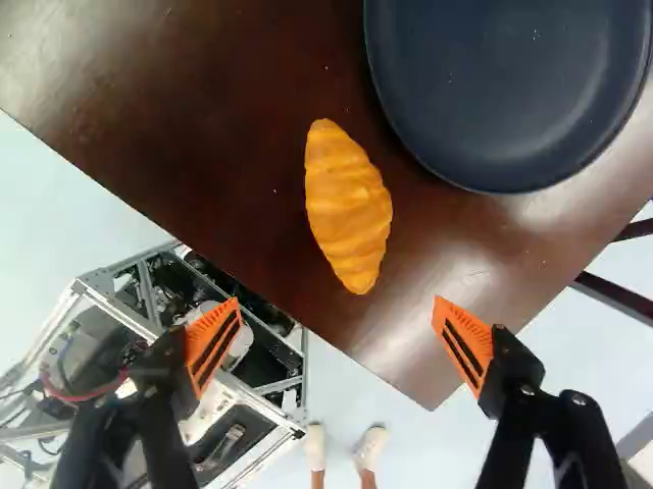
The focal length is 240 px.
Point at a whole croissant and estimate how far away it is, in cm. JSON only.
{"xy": [348, 206], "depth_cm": 17.9}
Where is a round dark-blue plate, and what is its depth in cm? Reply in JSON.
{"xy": [507, 86], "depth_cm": 20.7}
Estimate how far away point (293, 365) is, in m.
0.780
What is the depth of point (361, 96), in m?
0.201
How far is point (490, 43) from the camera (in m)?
0.197
